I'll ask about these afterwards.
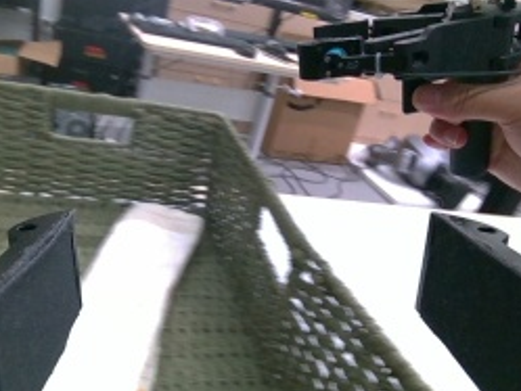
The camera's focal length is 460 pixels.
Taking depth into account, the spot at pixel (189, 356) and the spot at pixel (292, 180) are 220 centimetres apart.
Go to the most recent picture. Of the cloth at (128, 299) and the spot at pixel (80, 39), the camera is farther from the spot at pixel (80, 39).
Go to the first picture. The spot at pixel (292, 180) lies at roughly 250 centimetres from the camera.
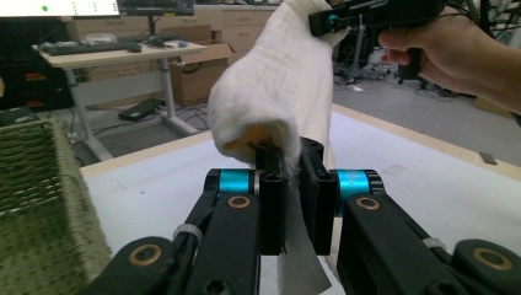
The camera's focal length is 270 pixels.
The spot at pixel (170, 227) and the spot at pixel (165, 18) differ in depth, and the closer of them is the spot at pixel (170, 227).
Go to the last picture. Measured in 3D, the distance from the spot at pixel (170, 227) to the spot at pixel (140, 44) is 159 centimetres.
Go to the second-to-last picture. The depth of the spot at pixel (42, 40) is 272 centimetres.
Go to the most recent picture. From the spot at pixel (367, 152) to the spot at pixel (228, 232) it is 51 centimetres.
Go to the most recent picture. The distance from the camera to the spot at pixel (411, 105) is 270 centimetres.
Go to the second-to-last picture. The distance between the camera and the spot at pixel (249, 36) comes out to 197 centimetres.
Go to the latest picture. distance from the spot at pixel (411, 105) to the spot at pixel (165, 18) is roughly 253 centimetres
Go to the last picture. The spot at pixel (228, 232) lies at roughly 6 centimetres from the camera.
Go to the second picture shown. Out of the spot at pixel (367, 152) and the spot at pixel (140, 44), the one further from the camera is the spot at pixel (140, 44).
